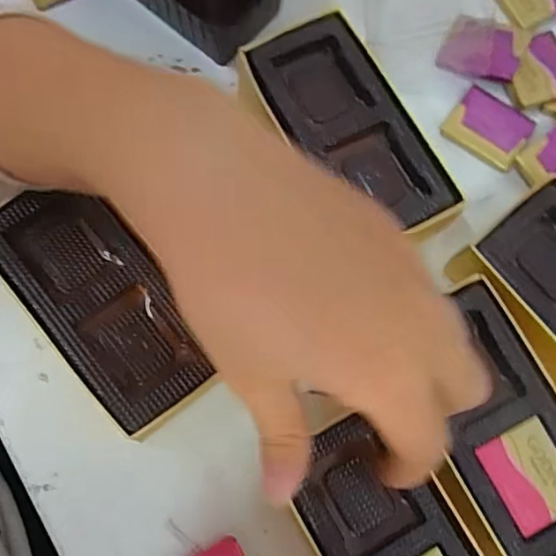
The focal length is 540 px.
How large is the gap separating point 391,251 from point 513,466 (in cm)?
11.6

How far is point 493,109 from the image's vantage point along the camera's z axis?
30.1 cm

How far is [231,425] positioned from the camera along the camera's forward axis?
0.771 ft

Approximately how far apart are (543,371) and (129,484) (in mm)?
186

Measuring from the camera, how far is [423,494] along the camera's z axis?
207 mm

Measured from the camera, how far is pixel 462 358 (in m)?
0.171

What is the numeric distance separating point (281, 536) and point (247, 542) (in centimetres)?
1.5

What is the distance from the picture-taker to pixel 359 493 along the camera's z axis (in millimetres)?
212

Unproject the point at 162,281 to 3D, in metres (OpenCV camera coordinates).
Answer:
(-0.033, 0.002, 0.152)

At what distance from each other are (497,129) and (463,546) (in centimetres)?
20.7

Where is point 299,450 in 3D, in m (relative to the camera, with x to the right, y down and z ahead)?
(0.007, 0.059, 0.173)

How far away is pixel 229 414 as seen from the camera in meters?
0.236

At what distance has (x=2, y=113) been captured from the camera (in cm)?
17.4

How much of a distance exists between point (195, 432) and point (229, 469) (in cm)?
2.3

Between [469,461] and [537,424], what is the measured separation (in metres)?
0.034

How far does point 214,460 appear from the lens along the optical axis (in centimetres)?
23.2

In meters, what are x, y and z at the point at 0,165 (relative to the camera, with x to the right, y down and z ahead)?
(-0.097, -0.037, 0.189)

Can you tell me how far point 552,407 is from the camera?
22.4 cm
